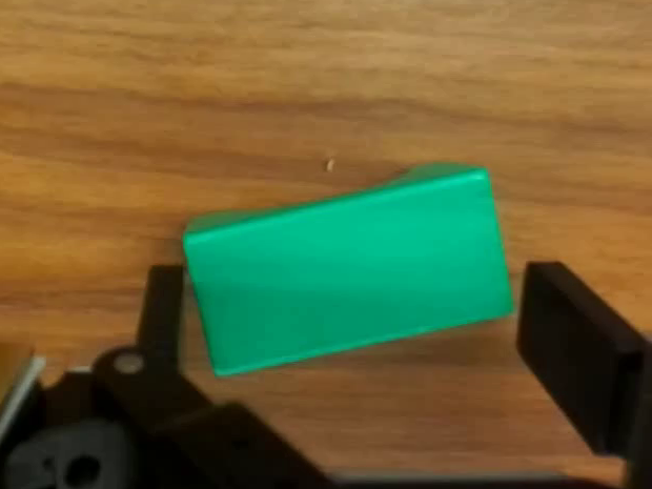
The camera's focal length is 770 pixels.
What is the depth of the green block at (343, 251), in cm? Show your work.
True size ≈ 3.1 cm
Opposite edges: (332, 196), (364, 346)
Apparent size = √((364 - 332)² + (346 - 196)²) = 153 px
Depth = focal length · true size / apparent size = 770 · 3.1 / 153 = 15.6 cm
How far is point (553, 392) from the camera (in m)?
0.15
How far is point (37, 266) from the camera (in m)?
0.18
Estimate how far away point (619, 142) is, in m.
0.18
